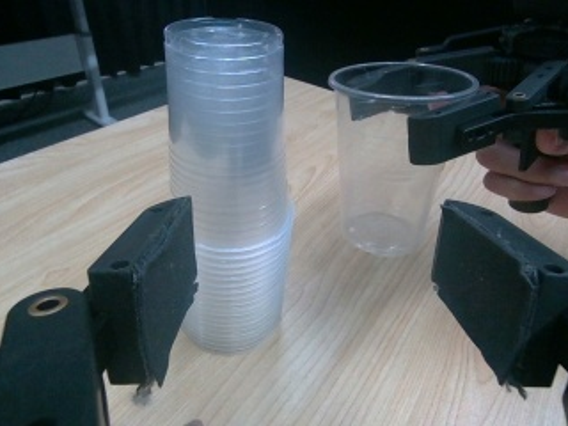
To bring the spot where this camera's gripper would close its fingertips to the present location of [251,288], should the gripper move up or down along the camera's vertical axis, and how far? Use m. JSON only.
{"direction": "down", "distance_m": 0.034}

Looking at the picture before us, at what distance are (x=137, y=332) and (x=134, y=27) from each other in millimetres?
2565

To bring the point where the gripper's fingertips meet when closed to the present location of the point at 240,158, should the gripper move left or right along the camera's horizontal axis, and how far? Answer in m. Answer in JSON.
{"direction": "left", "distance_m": 0.028}

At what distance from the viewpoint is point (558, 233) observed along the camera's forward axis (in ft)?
1.218

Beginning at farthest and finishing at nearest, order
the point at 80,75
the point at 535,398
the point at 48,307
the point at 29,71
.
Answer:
the point at 80,75 > the point at 29,71 > the point at 535,398 > the point at 48,307

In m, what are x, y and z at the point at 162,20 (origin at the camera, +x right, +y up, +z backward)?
(-0.751, 1.190, -2.363)

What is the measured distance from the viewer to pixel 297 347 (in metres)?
0.254

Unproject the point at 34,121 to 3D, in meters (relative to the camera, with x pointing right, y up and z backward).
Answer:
(-1.143, 0.419, -1.744)

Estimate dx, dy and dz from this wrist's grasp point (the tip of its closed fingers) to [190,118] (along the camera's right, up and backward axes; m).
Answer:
(-0.048, 0.048, -0.050)

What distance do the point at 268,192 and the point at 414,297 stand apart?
167mm

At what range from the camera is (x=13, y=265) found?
11.50 inches

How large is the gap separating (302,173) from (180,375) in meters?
0.256

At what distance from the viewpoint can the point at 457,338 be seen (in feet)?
0.878

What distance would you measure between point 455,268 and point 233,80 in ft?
0.352

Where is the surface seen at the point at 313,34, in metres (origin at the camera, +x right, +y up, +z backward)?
(0.094, 0.573, -1.236)

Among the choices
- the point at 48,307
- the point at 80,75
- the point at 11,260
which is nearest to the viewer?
the point at 48,307

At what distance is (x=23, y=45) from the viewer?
1428 mm

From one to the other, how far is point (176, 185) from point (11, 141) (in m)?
1.811

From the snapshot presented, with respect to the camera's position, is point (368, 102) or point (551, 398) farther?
point (551, 398)

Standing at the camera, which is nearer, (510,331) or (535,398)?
(510,331)

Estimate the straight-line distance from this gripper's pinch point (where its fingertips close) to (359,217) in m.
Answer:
0.104

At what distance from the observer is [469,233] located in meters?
0.089

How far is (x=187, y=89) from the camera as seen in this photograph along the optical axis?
158mm

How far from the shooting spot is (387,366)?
24.7cm

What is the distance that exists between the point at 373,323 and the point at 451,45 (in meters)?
0.190

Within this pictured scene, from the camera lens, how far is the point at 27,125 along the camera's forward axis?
1.710m

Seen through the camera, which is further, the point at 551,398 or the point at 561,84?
the point at 551,398
